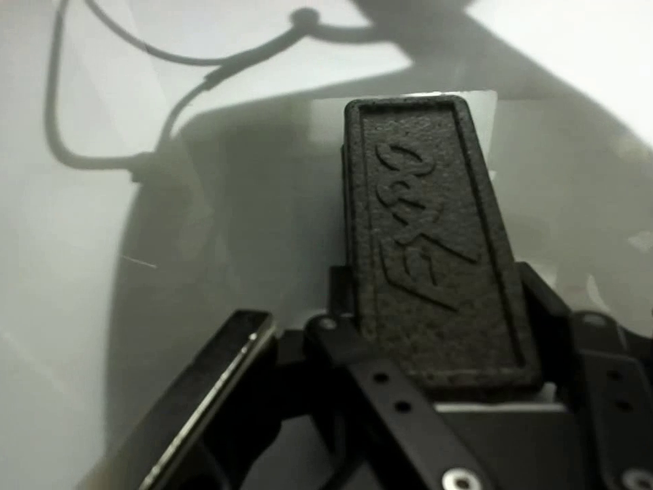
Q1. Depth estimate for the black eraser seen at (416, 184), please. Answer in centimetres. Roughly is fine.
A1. roughly 16 cm

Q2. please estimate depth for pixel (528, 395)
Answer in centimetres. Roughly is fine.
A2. roughly 13 cm

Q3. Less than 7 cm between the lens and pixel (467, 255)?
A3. no

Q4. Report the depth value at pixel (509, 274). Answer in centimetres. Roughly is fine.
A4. roughly 14 cm

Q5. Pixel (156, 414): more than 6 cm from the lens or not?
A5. yes

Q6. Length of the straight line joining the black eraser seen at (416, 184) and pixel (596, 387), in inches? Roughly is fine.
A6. roughly 4 in

